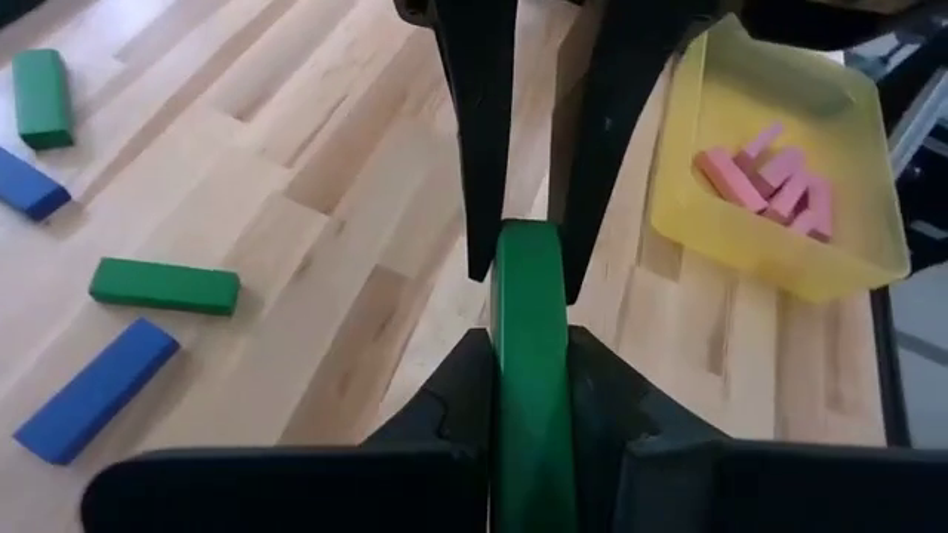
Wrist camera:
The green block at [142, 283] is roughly 2.6 centimetres across.
